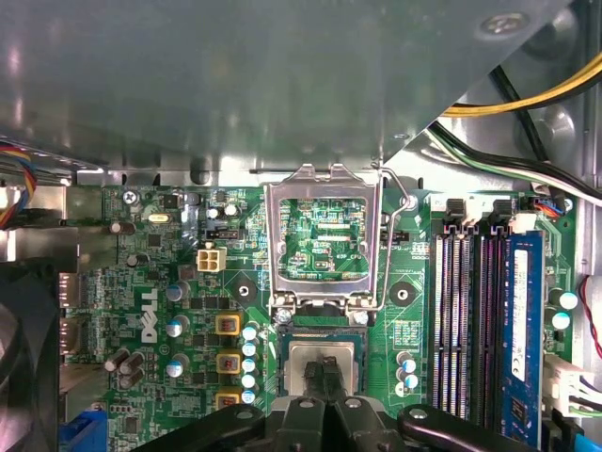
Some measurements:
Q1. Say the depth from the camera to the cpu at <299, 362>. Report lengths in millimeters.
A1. About 170 mm.

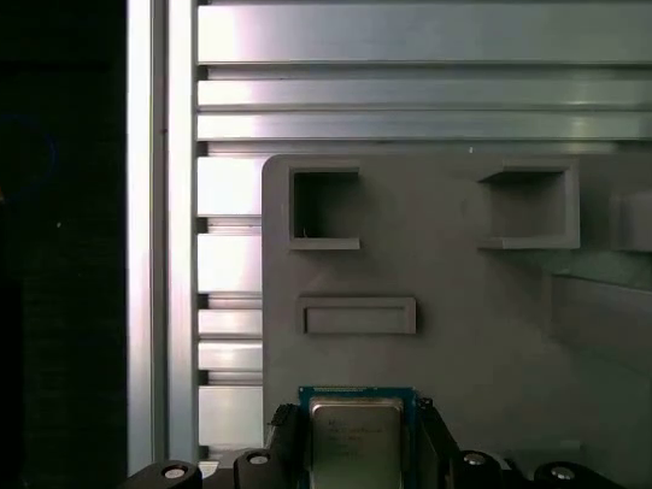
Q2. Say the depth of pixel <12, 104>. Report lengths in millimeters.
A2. About 1107 mm.

